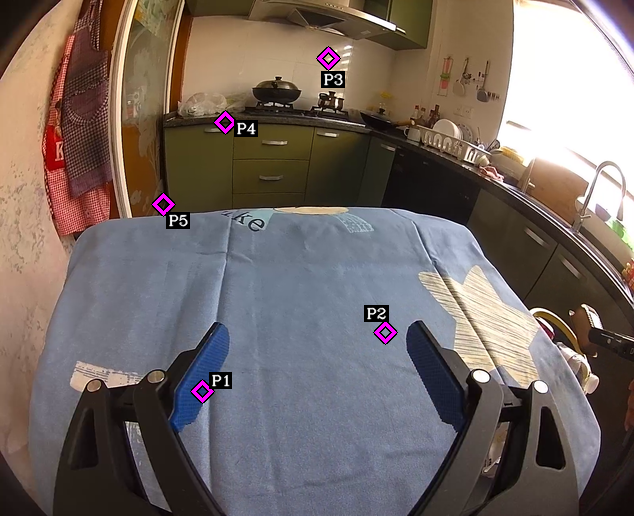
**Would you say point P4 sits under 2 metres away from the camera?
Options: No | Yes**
Yes

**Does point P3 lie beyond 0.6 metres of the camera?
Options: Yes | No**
Yes

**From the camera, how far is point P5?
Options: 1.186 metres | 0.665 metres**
1.186 metres

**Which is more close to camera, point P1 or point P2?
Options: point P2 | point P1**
point P1

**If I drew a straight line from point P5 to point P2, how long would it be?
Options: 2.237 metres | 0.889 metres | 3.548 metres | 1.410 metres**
1.410 metres

